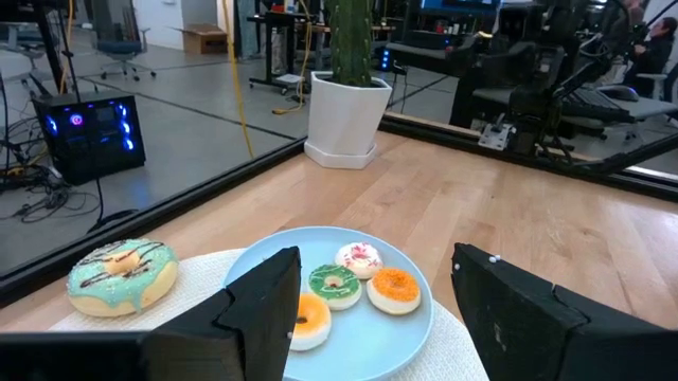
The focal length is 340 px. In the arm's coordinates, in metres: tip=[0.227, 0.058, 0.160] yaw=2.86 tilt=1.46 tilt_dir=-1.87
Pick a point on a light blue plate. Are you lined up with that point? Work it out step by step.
Light blue plate: pixel (375, 342)
Spot straight below the gripper: below the image
Gap right in the image ≈ 0.038 m
Gap up in the image ≈ 0.110 m
Image right, in the arm's axes = (cos(yaw), sin(yaw)) = (cos(2.86), sin(2.86)) = (-0.961, 0.278)
Image up, in the arm's axes = (-sin(yaw), cos(yaw)) = (-0.278, -0.961)
Move = gap right × image right + gap up × image up = 0.038 × (-0.961, 0.278) + 0.110 × (-0.278, -0.961) = (-0.067, -0.095) m
New position = tip + move = (0.227, 0.058) + (-0.067, -0.095) = (0.160, -0.037) m
Distance to move = √((-0.067)² + (-0.095)²) = 0.116 m
Lined up (within 0.02 m)? 0.116 ≥ 0.02, so no
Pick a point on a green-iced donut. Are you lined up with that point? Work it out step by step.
Green-iced donut: pixel (335, 286)
Spot straight below the gripper: below the image
Gap right in the image ≈ 0.002 m
Gap up in the image ≈ 0.156 m
Image right, in the arm's axes = (cos(yaw), sin(yaw)) = (cos(2.86), sin(2.86)) = (-0.961, 0.278)
Image up, in the arm's axes = (-sin(yaw), cos(yaw)) = (-0.278, -0.961)
Move = gap right × image right + gap up × image up = 0.002 × (-0.961, 0.278) + 0.156 × (-0.278, -0.961) = (-0.045, -0.149) m
New position = tip + move = (0.227, 0.058) + (-0.045, -0.149) = (0.182, -0.091) m
Distance to move = √((-0.045)² + (-0.149)²) = 0.156 m
Lined up (within 0.02 m)? 0.156 ≥ 0.02, so no
